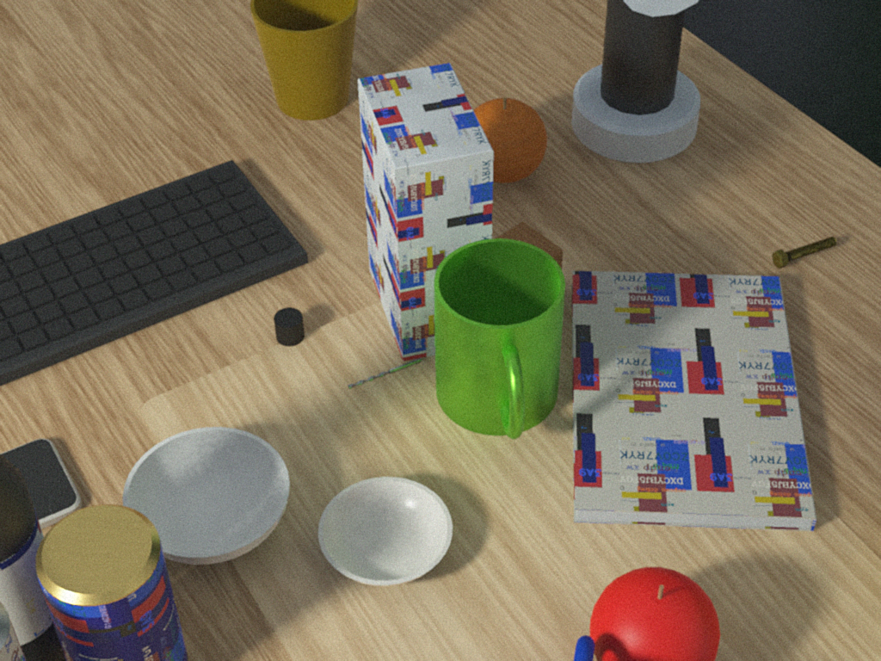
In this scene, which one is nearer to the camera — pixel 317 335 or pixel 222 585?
pixel 222 585

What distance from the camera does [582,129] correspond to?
1216mm

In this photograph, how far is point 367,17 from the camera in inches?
53.64

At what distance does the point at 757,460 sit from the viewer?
3.195 feet

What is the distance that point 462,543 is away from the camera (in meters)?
0.95

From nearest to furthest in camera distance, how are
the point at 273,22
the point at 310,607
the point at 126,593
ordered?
the point at 126,593 < the point at 310,607 < the point at 273,22

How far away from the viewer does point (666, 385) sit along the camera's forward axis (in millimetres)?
1021

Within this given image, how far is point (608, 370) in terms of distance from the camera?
40.60 inches

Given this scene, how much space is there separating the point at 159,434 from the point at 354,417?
131 mm

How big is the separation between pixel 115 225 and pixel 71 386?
151 millimetres

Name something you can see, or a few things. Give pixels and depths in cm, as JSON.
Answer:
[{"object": "cup", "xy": [307, 56], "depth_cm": 119.9}]

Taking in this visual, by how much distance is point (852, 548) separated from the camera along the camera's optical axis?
0.94m

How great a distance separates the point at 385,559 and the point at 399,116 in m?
0.28

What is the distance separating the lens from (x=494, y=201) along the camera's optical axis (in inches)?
46.46

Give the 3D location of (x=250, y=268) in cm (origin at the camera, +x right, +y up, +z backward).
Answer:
(-14.0, 4.6, -110.9)

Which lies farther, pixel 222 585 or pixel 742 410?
pixel 742 410

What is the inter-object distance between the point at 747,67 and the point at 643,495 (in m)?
1.69

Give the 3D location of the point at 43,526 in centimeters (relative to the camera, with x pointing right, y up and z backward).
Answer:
(-25.3, -12.5, -95.7)
